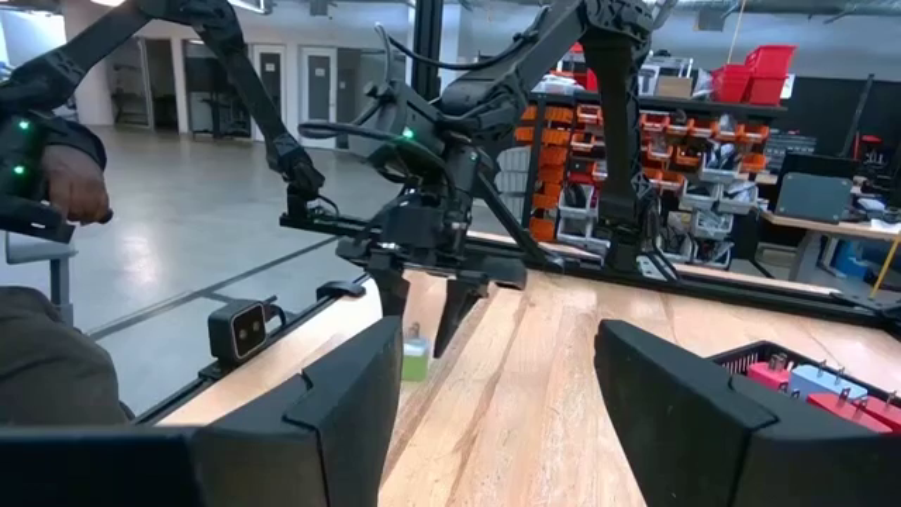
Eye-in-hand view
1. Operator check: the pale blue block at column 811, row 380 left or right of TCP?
right
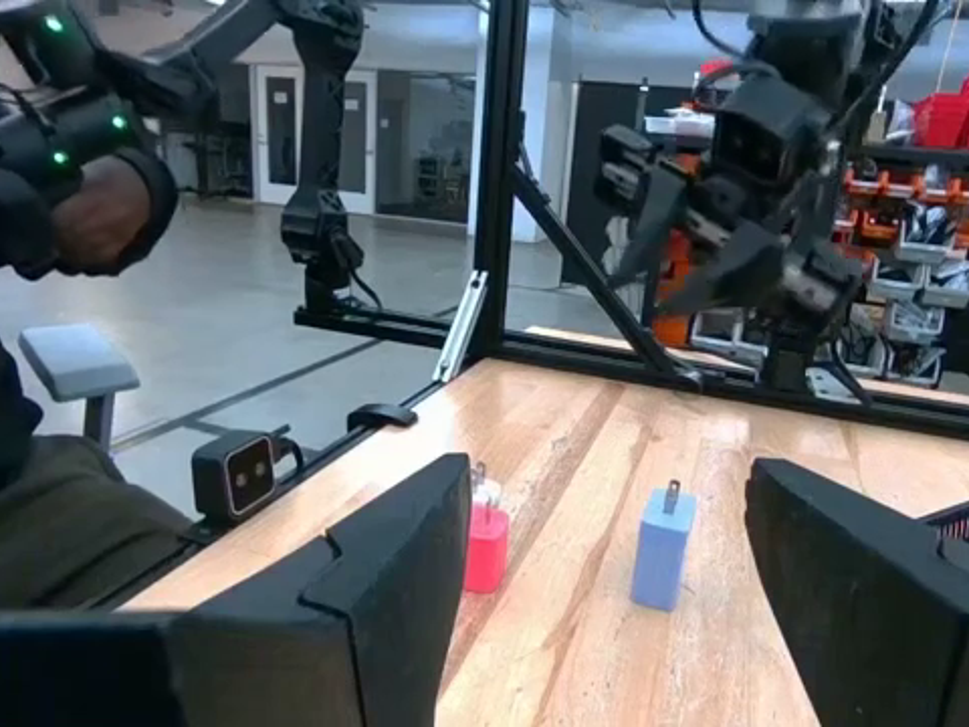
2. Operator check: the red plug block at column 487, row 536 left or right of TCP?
left
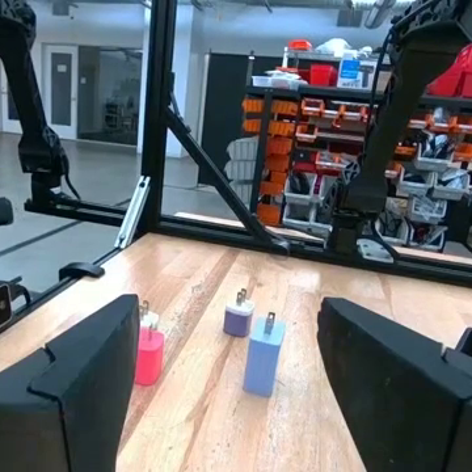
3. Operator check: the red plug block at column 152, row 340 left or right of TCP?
left
